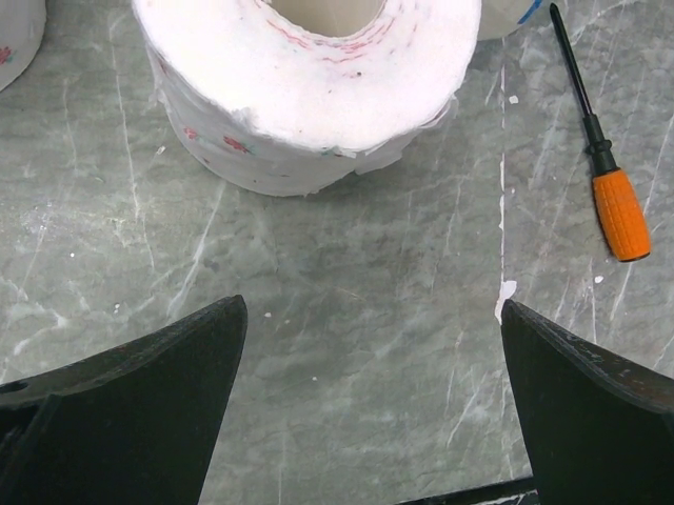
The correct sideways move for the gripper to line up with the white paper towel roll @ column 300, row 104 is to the left.
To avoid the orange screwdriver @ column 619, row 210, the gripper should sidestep left.
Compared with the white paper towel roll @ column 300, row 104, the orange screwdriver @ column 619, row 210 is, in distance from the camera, farther.
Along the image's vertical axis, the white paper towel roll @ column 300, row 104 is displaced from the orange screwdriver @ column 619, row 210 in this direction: up.
